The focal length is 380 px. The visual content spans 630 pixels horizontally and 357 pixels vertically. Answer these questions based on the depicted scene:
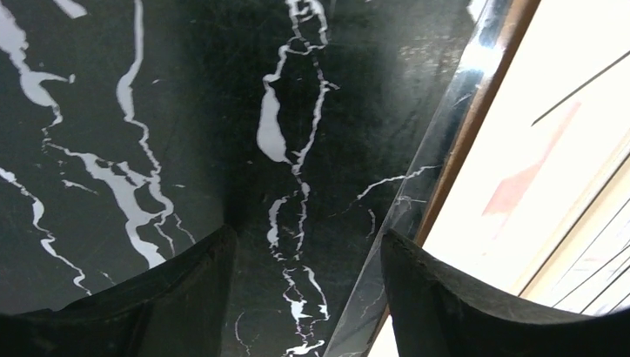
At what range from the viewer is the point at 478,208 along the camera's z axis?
0.14 metres

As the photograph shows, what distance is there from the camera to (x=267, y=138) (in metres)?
0.12

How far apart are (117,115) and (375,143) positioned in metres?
0.08

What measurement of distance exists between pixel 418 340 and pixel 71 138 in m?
0.12

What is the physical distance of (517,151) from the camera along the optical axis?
0.424 ft

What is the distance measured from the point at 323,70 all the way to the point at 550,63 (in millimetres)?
67

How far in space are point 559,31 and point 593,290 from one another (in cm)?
14.0

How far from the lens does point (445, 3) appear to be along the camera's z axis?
0.10m

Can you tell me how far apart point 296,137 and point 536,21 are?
76mm

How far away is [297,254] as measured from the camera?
158mm

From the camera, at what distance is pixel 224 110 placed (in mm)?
116

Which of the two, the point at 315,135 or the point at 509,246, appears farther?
the point at 509,246

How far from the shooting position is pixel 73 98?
0.366 ft

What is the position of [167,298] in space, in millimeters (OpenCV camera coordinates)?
(-31, 25, 78)

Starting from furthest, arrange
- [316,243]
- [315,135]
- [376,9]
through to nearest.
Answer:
[316,243] → [315,135] → [376,9]

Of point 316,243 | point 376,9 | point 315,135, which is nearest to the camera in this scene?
point 376,9

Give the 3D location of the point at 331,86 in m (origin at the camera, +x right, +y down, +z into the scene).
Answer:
(0.005, -0.027, 0.113)

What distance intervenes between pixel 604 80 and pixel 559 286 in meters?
0.11

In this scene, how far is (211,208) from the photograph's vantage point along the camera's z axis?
0.14 meters

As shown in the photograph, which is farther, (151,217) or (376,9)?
(151,217)

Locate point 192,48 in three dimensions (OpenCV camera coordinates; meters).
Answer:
(-0.034, -0.036, 0.105)

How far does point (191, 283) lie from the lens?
0.304ft

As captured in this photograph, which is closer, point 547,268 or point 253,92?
point 253,92
